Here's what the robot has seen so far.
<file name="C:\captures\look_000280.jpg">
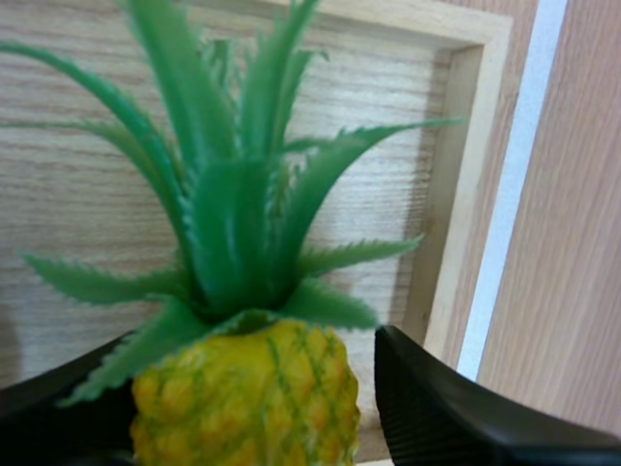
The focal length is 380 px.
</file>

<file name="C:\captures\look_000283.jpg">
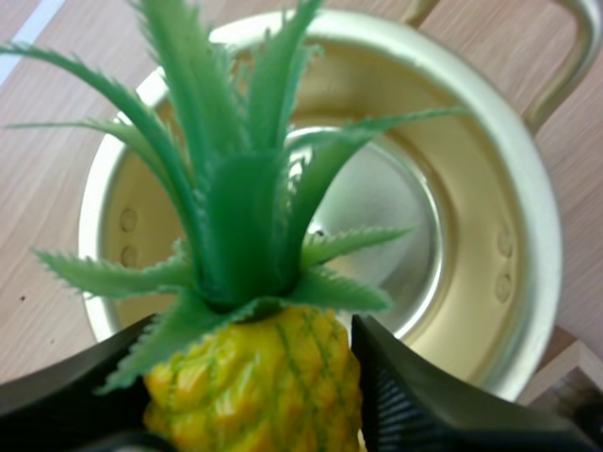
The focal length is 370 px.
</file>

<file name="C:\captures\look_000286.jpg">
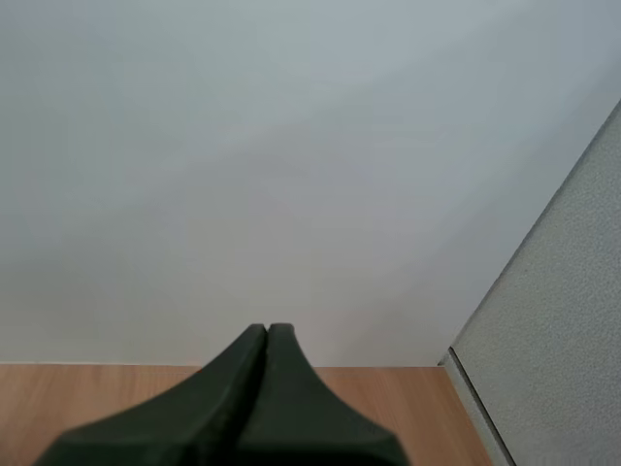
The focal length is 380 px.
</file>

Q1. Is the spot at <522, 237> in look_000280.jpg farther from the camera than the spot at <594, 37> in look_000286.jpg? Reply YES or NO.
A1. NO

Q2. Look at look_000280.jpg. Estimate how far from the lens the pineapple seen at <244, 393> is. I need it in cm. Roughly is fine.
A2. about 7 cm

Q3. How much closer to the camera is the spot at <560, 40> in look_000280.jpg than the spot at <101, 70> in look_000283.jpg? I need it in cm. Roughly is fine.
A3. 8 cm

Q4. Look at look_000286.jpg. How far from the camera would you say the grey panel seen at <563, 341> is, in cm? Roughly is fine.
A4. about 44 cm

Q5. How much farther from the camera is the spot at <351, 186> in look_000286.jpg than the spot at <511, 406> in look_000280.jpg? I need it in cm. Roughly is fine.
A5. 33 cm

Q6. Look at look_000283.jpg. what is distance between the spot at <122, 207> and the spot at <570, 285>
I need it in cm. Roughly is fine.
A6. about 20 cm

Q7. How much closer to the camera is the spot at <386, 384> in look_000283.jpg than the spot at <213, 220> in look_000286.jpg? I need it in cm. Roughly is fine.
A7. 32 cm

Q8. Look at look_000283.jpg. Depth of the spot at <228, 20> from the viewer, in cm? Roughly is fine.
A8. about 20 cm

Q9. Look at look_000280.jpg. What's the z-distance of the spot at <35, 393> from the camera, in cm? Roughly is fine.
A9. about 7 cm

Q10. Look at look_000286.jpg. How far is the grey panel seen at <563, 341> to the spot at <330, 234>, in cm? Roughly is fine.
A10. about 30 cm

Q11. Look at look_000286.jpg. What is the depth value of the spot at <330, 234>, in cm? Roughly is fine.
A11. about 44 cm

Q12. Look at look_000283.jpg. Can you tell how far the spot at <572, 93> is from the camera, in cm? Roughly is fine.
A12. about 17 cm

